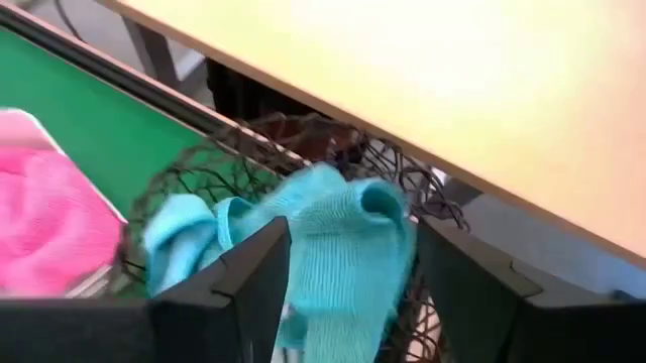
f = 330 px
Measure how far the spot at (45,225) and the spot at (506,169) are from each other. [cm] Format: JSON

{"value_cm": 53.3}

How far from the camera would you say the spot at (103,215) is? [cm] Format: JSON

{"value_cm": 27.7}

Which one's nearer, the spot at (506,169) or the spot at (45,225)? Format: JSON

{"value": "spot at (45,225)"}

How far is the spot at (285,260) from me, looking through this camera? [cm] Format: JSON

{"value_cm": 9.2}

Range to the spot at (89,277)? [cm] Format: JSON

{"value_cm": 26.8}

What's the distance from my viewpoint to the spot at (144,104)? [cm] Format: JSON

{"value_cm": 43.9}

